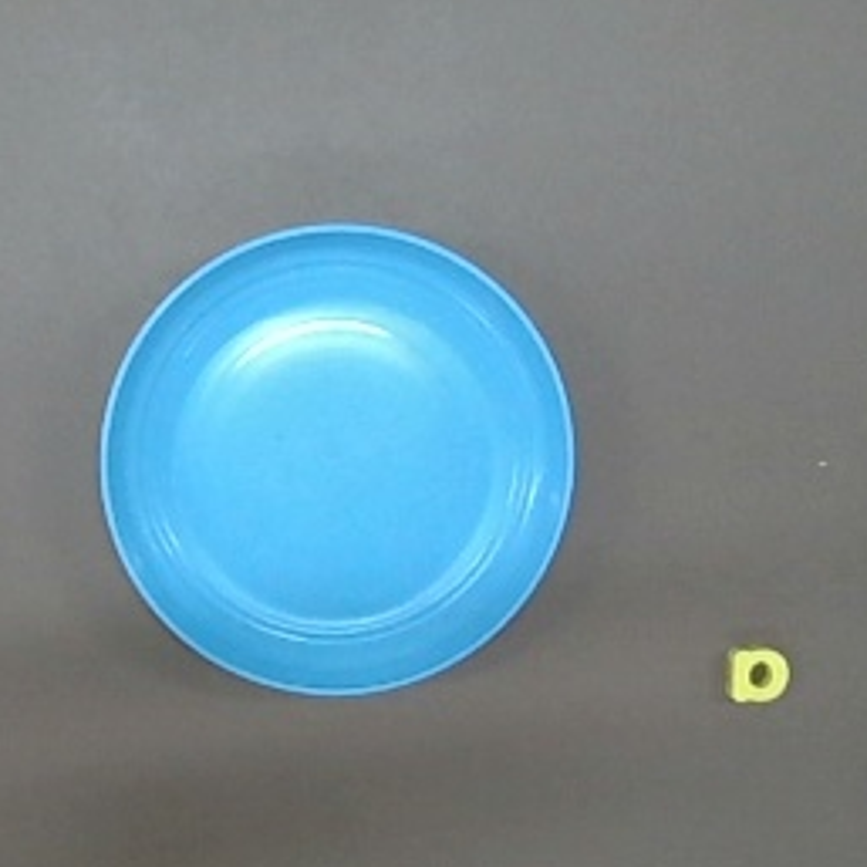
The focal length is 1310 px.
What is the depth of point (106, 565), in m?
0.58
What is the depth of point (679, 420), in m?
0.57
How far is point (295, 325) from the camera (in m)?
0.55
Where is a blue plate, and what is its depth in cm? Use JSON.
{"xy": [339, 433], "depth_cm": 56.1}
